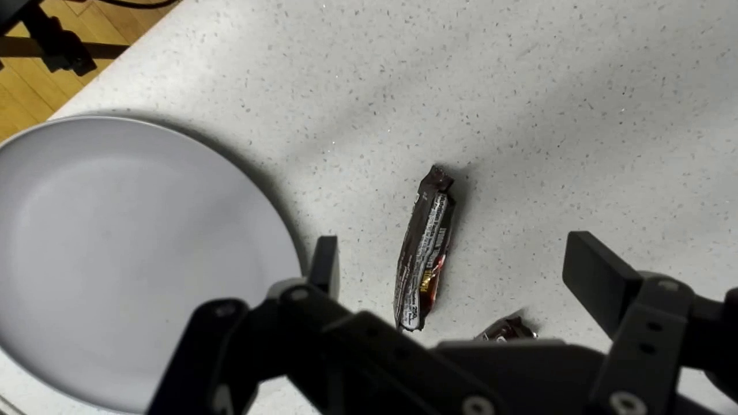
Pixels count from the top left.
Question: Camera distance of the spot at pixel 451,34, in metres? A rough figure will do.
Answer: 0.29 m.

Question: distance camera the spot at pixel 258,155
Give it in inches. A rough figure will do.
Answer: 12 in.

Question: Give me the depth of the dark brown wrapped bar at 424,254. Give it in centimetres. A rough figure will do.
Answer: 31 cm.

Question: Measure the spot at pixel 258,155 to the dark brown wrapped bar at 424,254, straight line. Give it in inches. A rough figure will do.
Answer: 6 in.

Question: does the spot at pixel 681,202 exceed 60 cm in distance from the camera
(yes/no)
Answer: No.

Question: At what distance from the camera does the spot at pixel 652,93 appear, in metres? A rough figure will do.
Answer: 0.30 m.

